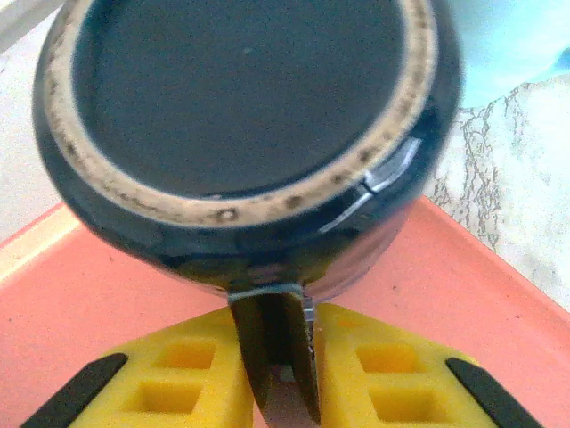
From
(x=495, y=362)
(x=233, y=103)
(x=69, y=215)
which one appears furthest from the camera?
(x=69, y=215)

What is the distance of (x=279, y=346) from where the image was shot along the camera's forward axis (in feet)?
0.224

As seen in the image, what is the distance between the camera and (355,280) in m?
0.133

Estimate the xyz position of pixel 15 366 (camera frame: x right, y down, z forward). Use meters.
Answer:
(-0.097, 0.056, 0.125)

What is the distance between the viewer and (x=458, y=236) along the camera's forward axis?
135 millimetres

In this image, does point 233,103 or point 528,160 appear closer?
point 233,103

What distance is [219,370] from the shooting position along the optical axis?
0.061 metres

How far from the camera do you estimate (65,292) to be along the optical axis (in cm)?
13.5

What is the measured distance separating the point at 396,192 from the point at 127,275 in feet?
0.387

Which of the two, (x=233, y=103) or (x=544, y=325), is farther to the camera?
(x=544, y=325)

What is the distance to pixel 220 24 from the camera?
0.207ft

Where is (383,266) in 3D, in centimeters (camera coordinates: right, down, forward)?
(3.9, 2.1, 13.8)

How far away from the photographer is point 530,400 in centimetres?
11.8

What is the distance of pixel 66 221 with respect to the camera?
144 millimetres

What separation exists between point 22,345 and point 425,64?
0.157m

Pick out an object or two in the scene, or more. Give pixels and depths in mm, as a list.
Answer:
- dark blue glazed mug (249, 116): 58 mm

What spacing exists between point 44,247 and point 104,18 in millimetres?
112

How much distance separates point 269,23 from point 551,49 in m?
0.130
